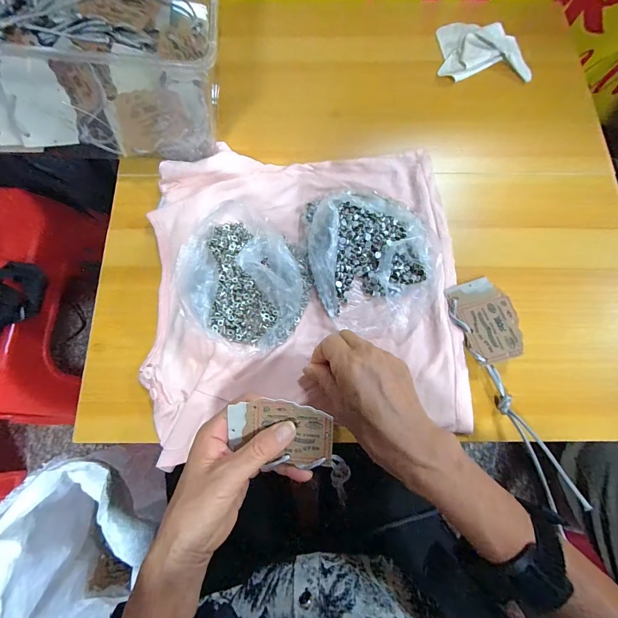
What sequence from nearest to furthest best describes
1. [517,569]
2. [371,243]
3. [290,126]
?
[517,569], [371,243], [290,126]

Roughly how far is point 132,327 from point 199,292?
0.099 meters

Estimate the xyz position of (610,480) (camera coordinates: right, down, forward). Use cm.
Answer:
(41.1, 23.3, 44.1)

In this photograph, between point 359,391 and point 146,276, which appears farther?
point 146,276

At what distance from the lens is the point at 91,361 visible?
0.331 m

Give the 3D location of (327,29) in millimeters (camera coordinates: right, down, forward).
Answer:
(27, -399, 462)

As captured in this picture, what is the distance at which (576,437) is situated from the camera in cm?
32.2

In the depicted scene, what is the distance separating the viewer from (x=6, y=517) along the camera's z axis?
0.399 m

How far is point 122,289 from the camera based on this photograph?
35.5cm

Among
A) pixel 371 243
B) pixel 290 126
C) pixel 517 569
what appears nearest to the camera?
pixel 517 569

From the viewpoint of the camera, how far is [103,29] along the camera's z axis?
14.55 inches

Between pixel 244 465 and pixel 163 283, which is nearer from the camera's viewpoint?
pixel 244 465

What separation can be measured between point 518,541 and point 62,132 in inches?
21.86

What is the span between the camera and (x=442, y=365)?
32.2 cm

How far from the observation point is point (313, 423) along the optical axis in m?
0.261

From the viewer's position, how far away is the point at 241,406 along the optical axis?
0.853ft

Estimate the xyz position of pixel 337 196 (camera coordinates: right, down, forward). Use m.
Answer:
(0.029, -0.116, 0.335)

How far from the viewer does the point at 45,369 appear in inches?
18.24

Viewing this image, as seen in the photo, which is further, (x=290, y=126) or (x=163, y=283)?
(x=290, y=126)

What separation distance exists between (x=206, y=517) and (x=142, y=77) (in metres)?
0.466

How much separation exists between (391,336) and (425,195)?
172 millimetres

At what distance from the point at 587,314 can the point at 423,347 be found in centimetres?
18.5

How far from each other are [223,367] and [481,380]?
25.9 centimetres
